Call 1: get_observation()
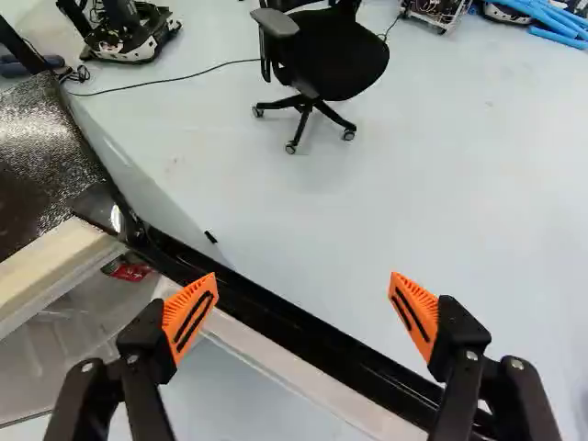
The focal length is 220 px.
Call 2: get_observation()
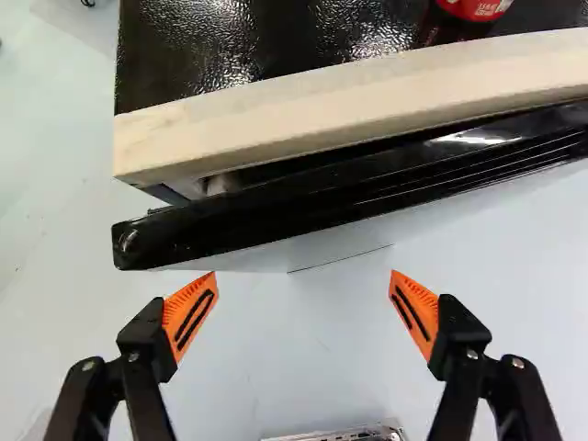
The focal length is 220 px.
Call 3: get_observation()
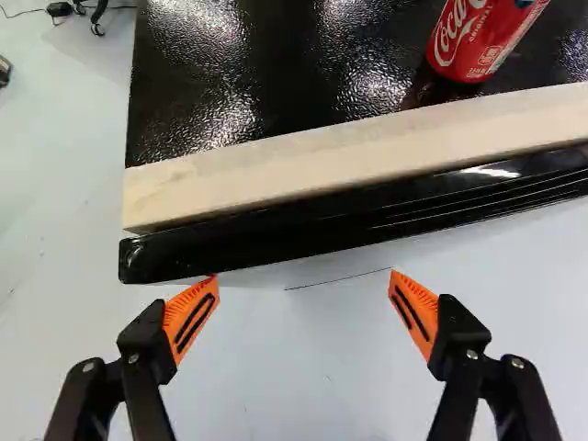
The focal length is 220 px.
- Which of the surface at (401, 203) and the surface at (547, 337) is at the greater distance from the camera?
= surface at (547, 337)
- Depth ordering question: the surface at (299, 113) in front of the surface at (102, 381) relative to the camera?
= Nope
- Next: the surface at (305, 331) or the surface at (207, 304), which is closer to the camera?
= surface at (207, 304)
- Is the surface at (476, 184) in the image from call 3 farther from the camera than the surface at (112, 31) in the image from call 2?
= Nope
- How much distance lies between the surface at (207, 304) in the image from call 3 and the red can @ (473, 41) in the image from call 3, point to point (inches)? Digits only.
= 10.3
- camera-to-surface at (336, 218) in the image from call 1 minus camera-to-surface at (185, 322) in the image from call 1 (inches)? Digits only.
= 40.9
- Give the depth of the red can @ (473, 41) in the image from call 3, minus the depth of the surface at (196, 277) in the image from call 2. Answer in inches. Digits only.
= -29.9
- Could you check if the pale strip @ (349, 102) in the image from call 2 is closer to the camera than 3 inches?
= Nope
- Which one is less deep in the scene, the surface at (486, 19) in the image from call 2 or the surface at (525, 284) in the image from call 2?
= surface at (486, 19) in the image from call 2
